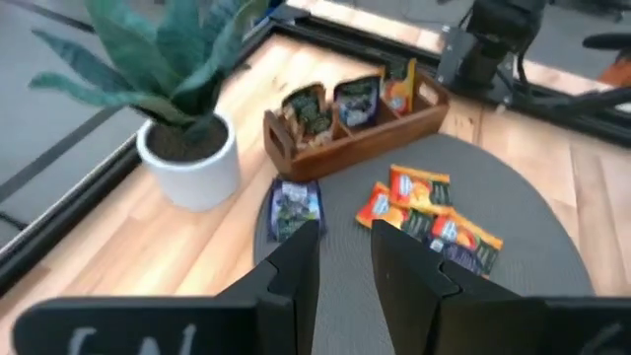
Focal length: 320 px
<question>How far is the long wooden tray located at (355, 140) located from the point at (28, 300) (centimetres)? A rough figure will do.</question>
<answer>The 3D distance between the long wooden tray located at (355, 140) and the point at (28, 300) comes to 35 centimetres.</answer>
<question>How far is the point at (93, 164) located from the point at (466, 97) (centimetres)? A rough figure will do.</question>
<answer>The 3D distance between the point at (93, 164) and the point at (466, 97) comes to 146 centimetres.</answer>
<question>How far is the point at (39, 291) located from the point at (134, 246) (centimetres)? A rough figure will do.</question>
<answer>The 3D distance between the point at (39, 291) and the point at (134, 246) comes to 8 centimetres.</answer>
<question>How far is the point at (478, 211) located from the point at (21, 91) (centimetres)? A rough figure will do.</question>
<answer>The 3D distance between the point at (478, 211) and the point at (21, 91) comes to 209 centimetres.</answer>
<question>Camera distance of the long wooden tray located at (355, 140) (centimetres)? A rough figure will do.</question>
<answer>From the lens, the long wooden tray located at (355, 140) is about 38 centimetres away.</answer>
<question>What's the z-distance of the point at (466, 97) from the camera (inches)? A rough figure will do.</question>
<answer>From the viewpoint of this photo, the point at (466, 97) is 21 inches away.</answer>
